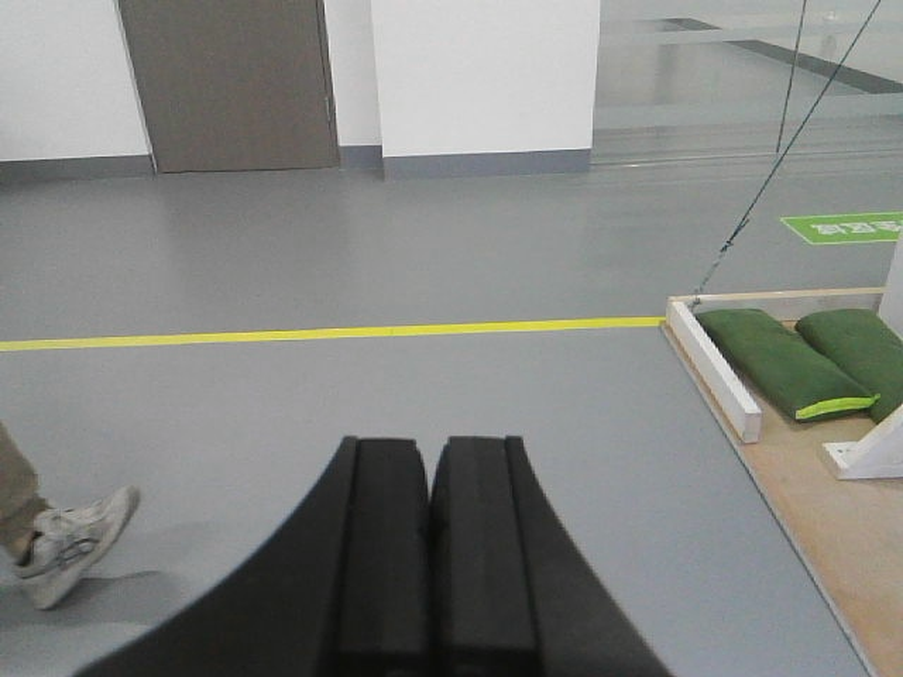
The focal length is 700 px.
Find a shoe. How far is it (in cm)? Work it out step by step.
Pixel: (76, 536)
Opposite edges: (47, 510), (98, 559)
Size in the image = √((98 - 47)² + (559 - 510)²) = 71 px
Physical size ≈ 11.7 cm
Distance = focal length · physical size / size in the image = 700 · 11.7 / 71 = 115.4 cm
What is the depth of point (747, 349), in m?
1.639
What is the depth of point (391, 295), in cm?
218.6
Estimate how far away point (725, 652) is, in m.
1.056
